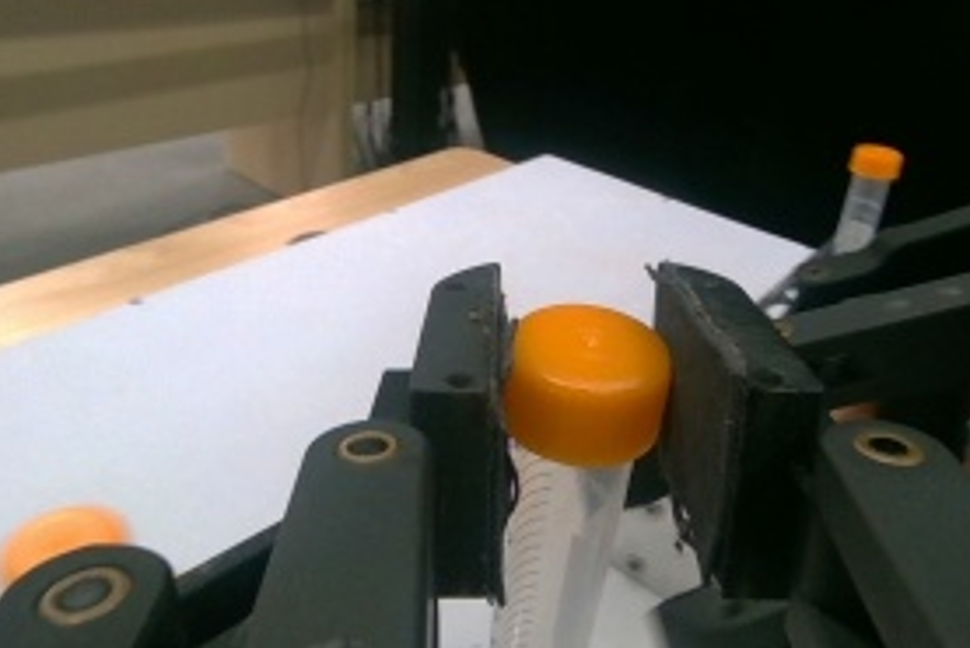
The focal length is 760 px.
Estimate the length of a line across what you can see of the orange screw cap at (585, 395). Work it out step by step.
Actual span ~ 2.0 cm
Edges: (574, 465), (601, 306)
Span in the image = sqrt((601 - 574)**2 + (465 - 306)**2) = 161 px
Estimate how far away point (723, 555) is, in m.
0.074
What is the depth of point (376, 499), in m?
0.063
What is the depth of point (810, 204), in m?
1.119
